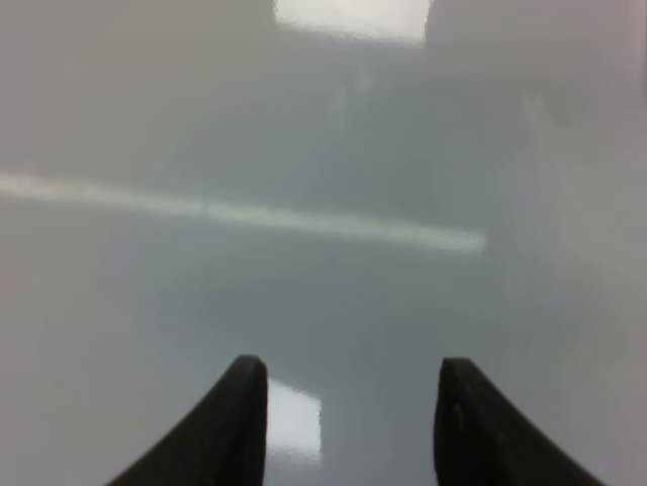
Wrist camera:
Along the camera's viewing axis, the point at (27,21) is 10 inches out.
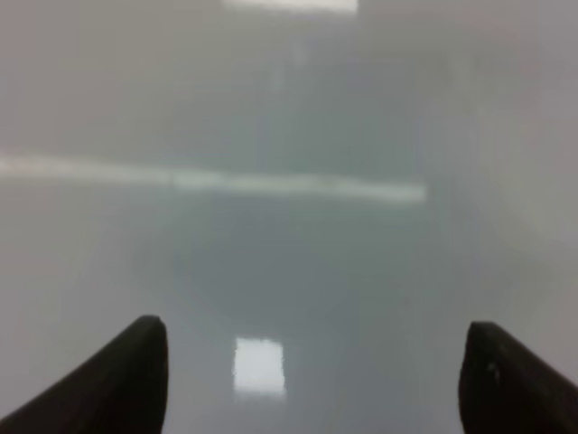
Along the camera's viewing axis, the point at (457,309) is 10 inches out.
